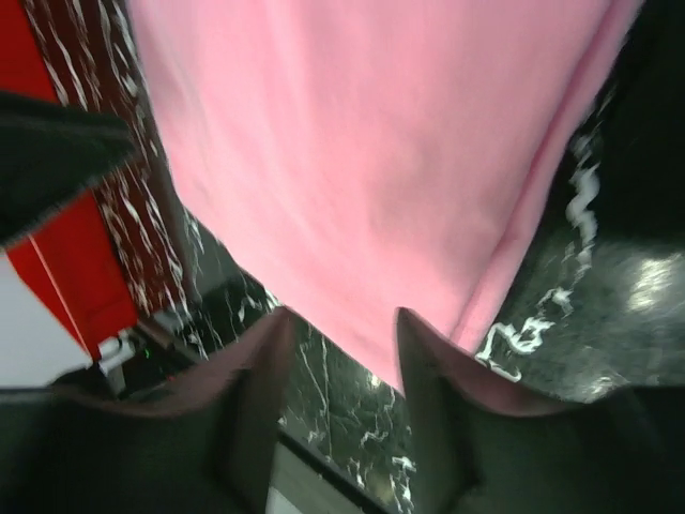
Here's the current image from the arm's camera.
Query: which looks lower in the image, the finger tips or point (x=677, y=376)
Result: point (x=677, y=376)
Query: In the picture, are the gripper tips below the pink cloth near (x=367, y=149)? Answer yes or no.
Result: yes
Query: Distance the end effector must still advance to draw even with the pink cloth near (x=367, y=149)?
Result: 6 cm
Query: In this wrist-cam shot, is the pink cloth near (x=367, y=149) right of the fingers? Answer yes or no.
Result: yes
